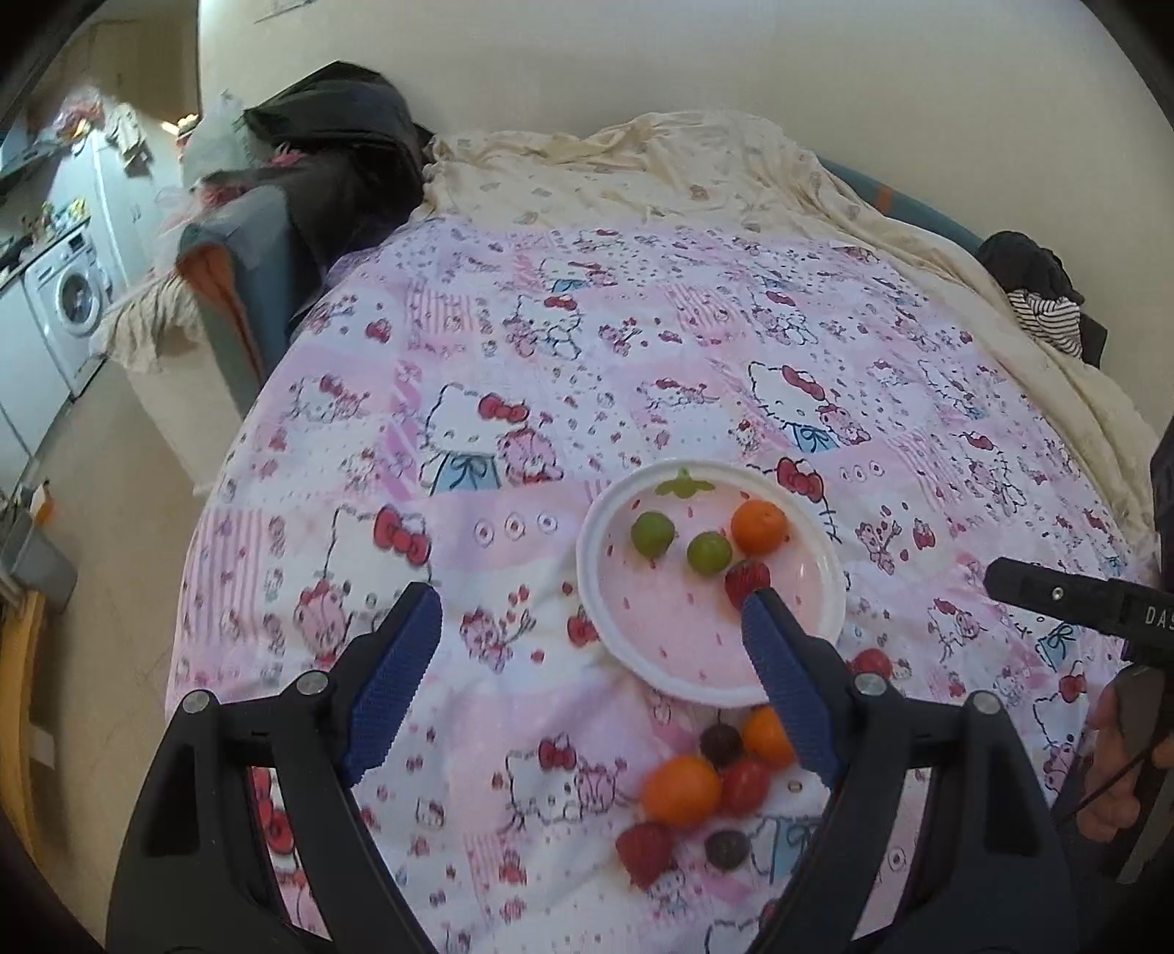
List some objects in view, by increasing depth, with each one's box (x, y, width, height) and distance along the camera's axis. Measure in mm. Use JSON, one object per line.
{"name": "orange fruit", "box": [641, 755, 81, 74], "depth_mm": 183}
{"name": "red tomato", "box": [718, 757, 52, 59], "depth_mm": 187}
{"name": "orange fruit", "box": [742, 706, 55, 63], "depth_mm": 207}
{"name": "dark purple fruit", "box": [699, 723, 44, 48], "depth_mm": 218}
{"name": "red tomato", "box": [849, 648, 44, 32], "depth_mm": 245}
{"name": "red strawberry", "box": [724, 560, 47, 50], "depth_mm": 286}
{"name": "white pink plate", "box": [576, 460, 270, 247], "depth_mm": 287}
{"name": "green lime", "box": [687, 531, 45, 45], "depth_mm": 303}
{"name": "green lime", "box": [630, 511, 46, 49], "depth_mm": 311}
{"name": "orange fruit", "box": [730, 500, 60, 56], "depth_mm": 312}
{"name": "black cloth", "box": [208, 62, 223, 215], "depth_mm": 741}
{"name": "cream blanket", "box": [415, 111, 742, 447], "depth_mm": 1119}

